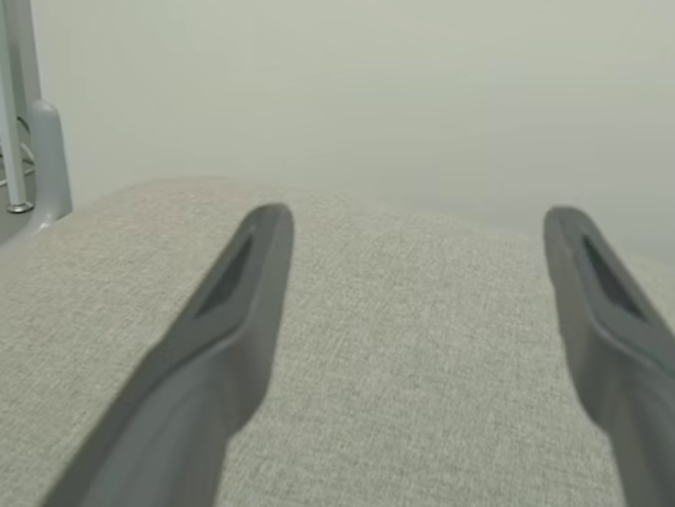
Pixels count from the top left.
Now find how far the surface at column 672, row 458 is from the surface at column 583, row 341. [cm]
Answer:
About 2.0 cm apart.
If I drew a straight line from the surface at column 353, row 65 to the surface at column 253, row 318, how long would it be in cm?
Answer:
About 65.1 cm, straight-line.
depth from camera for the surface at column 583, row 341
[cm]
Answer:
8.1 cm or so.
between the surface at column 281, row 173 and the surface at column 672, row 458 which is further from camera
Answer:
I think the surface at column 281, row 173.
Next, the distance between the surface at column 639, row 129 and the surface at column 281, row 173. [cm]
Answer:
My estimate is 40.7 cm.
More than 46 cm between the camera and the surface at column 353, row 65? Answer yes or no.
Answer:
yes
